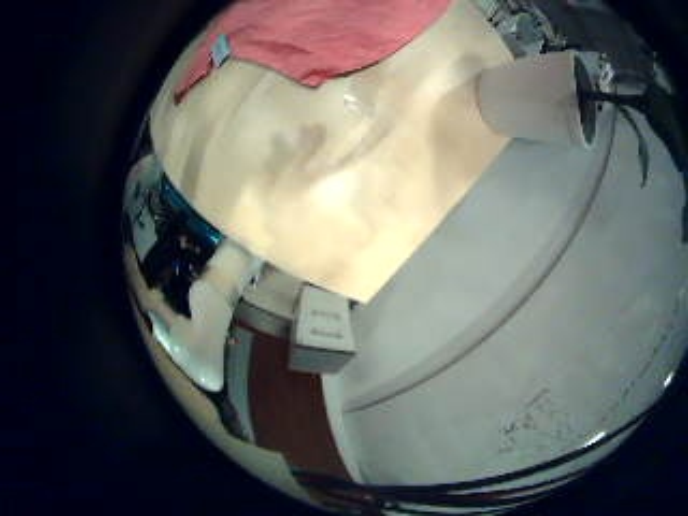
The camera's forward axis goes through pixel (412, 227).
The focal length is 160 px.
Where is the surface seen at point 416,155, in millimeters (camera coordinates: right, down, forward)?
(6, -136, 293)

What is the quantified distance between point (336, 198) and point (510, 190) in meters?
0.841

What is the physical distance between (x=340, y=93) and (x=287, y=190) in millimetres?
185

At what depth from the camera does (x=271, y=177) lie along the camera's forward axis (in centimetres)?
21.1

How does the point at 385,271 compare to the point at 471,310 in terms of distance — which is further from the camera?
the point at 471,310

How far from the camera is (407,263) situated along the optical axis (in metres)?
1.051

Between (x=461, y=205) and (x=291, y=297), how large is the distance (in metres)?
1.623

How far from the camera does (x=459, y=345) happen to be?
0.599 metres

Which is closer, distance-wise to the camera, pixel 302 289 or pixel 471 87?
pixel 471 87

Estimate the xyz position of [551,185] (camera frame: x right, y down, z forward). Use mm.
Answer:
(672, -200, 614)

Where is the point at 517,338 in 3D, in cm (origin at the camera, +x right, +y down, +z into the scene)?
(39.2, 41.9, 46.0)

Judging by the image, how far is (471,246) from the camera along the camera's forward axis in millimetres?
795

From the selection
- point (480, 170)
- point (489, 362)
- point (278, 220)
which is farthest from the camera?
point (489, 362)

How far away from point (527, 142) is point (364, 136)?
1.040 metres

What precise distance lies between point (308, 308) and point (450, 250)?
1010mm

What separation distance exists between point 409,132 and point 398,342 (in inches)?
39.09

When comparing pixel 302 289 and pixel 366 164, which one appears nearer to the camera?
pixel 366 164

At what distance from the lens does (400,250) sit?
37.9cm

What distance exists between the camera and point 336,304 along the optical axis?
3.522 ft

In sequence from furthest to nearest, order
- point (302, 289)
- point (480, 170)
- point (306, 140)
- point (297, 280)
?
1. point (297, 280)
2. point (302, 289)
3. point (480, 170)
4. point (306, 140)

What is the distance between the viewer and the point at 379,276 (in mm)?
390

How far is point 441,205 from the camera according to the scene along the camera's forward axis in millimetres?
365

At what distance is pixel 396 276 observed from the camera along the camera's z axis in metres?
1.066
